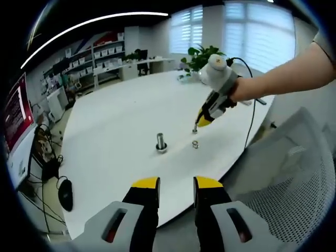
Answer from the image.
Camera distance of the potted plant @ (204, 55)? Reply in plain English.
796mm from the camera.
Is it point (135, 167) or point (171, 61) that's closer to the camera? Reply in plain English.
That would be point (135, 167).
What is the depth value of the stud @ (161, 142)? Reply in plain English.
The depth is 328mm.
distance from camera to point (102, 95)? Reply in plain English.
About 765mm.
Is point (197, 146) farther from the camera than point (206, 89), or is it the other way around? Reply in plain English.
Point (206, 89) is further.
